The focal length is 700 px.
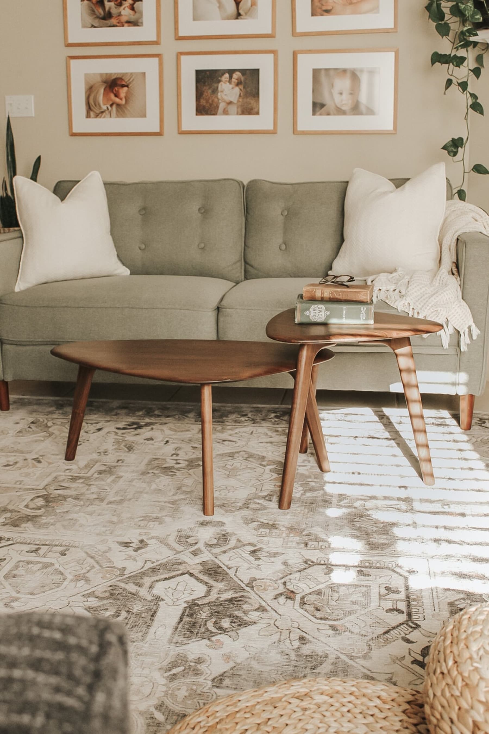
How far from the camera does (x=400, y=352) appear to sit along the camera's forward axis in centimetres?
205

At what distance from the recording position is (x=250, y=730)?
35.3 inches

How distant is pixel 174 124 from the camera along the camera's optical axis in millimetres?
3592

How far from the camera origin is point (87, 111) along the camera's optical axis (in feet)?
12.0

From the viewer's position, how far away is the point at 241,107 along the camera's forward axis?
351 cm

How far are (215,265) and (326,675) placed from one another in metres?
2.21

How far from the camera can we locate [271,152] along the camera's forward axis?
3545 millimetres

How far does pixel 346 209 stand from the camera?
10.0 ft

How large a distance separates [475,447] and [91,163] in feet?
8.13

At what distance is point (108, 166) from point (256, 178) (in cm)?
81

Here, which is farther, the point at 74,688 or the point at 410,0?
the point at 410,0

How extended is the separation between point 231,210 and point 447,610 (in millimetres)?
2195

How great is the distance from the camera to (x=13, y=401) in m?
2.91

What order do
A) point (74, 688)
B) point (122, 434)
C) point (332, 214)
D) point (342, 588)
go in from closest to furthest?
point (74, 688)
point (342, 588)
point (122, 434)
point (332, 214)

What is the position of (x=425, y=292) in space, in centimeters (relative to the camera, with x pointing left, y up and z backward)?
(-65, 27, -252)

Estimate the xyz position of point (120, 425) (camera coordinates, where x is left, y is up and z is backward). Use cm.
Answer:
(46, -22, -260)

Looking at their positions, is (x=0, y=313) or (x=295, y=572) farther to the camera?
(x=0, y=313)

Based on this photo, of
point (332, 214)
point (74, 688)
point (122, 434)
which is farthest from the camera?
point (332, 214)

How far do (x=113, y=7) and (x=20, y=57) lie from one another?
0.57 meters

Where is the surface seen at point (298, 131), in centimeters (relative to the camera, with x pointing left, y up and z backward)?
(-27, 117, -349)

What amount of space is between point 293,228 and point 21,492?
1.72 meters

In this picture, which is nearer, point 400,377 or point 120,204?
point 400,377

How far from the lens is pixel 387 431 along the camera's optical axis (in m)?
2.53
